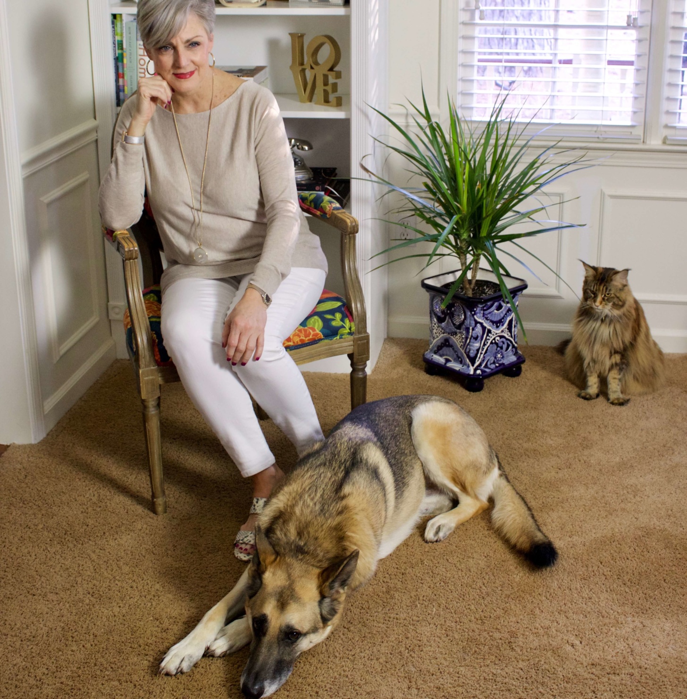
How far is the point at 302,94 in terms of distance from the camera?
2.90 metres

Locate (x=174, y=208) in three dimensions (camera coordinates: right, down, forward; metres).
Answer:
(-0.47, -0.39, 2.20)

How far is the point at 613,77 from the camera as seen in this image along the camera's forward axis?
298cm

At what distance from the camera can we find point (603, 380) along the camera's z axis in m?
2.99

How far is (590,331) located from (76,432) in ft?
5.93

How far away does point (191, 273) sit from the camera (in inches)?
87.0

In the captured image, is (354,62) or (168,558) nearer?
(168,558)

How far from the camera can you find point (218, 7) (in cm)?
274

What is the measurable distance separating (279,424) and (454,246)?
1097 mm

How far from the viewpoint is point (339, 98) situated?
2.89 metres

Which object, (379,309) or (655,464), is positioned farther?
(379,309)

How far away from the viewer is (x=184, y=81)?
2094 mm

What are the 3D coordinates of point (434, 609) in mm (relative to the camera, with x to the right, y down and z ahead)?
(214, 610, 1860)

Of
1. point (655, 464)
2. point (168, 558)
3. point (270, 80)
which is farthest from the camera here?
point (270, 80)

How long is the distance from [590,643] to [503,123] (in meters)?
2.01

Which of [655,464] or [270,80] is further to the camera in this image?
[270,80]

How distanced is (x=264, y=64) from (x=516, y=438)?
1704 mm

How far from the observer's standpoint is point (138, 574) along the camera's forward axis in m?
1.97

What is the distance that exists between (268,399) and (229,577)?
0.46 meters

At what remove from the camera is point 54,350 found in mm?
2672

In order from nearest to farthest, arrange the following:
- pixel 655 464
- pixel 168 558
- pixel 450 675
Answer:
pixel 450 675 < pixel 168 558 < pixel 655 464

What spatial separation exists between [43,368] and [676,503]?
199 cm

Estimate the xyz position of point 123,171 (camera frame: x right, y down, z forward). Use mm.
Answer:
(-579, -468, 2092)
